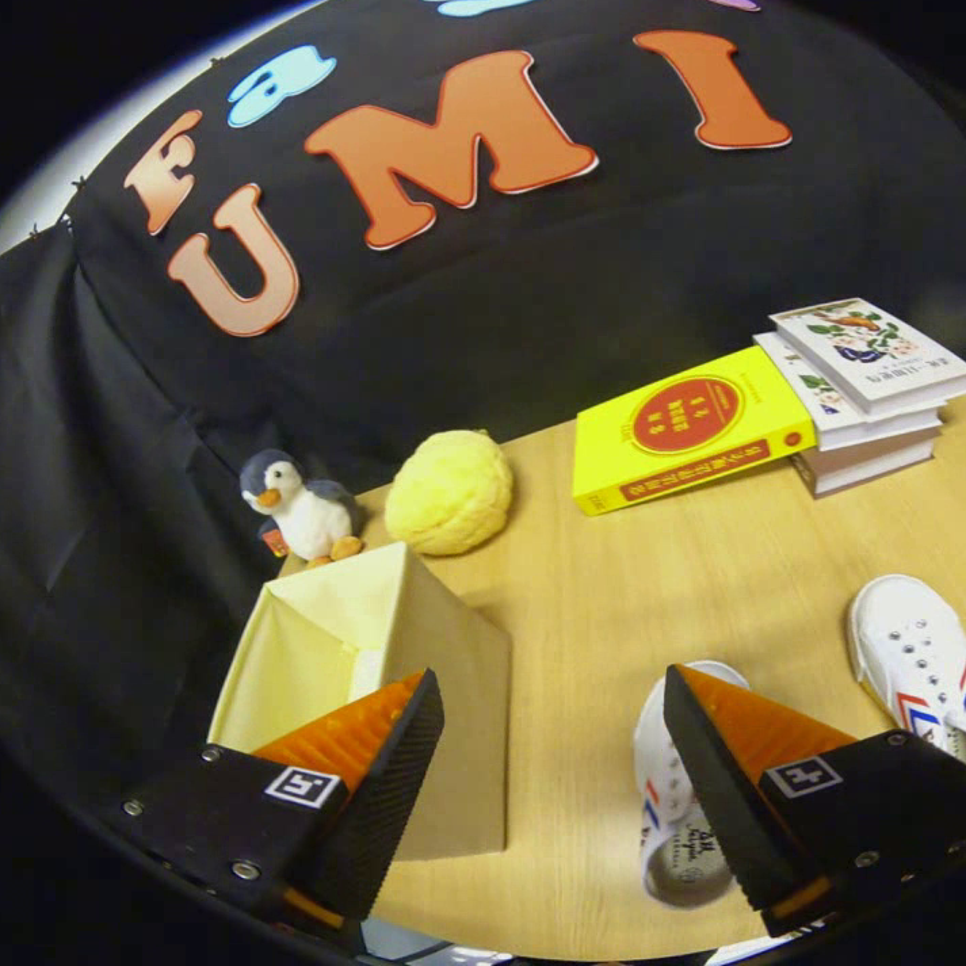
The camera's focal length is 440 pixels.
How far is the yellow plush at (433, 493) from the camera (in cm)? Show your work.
True size ≈ 14.3 cm
Edges: (389, 493), (512, 493)
Size in pixels = 512 - 389 = 123 px
Depth = focal length × true size / size in pixels = 440 × 14.3 / 123 = 51.2 cm
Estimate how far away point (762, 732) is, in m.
0.09
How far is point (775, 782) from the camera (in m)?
0.06
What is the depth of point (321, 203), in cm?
47.5
